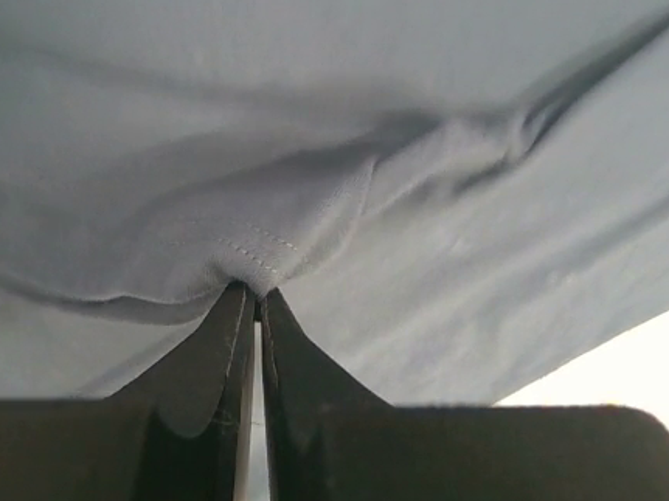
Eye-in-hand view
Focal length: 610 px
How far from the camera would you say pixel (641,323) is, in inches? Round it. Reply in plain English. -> The z-distance from the camera to pixel (641,323) is 11 inches.
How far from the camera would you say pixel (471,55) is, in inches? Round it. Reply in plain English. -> The z-distance from the camera to pixel (471,55) is 7 inches.
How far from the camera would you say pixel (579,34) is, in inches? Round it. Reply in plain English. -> The z-distance from the camera to pixel (579,34) is 8 inches.
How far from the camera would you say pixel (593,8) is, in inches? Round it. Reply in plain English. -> The z-distance from the camera to pixel (593,8) is 8 inches.
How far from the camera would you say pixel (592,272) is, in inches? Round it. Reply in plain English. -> The z-distance from the camera to pixel (592,272) is 10 inches.
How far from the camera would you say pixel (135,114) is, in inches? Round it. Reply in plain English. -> The z-distance from the camera to pixel (135,114) is 6 inches.
